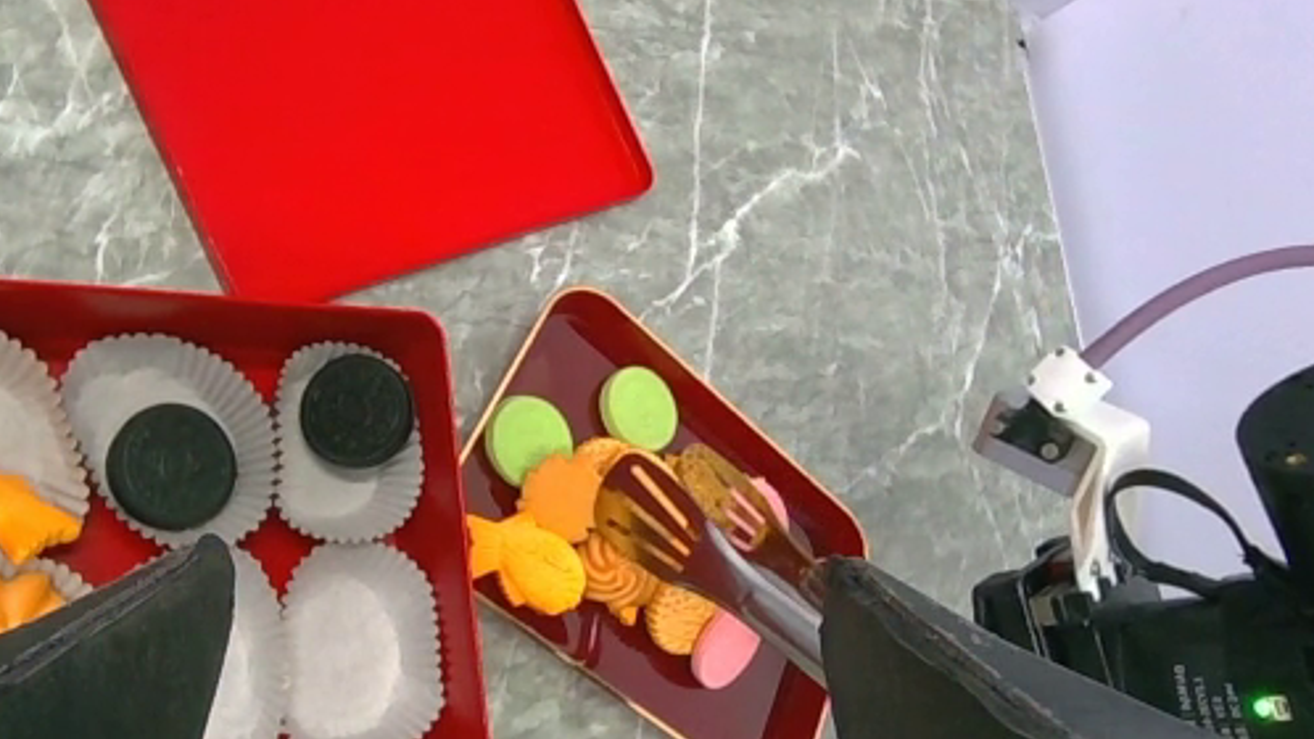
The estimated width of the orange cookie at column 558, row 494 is 3.3 cm.
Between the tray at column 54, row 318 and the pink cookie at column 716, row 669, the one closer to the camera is the tray.
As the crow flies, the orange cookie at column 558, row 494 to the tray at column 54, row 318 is 21.5 cm.
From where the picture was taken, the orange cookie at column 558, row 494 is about 46.1 cm away.
